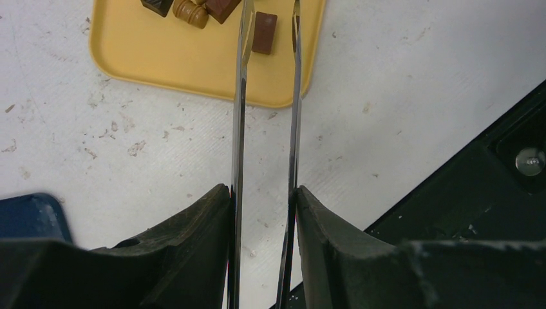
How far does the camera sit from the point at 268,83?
About 28.4 centimeters.

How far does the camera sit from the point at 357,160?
About 29.1 centimeters.

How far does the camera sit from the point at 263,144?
About 29.1 centimeters.

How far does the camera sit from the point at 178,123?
About 29.0 centimeters.

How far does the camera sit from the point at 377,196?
About 29.5 centimeters.

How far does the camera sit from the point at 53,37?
About 28.4 centimeters.

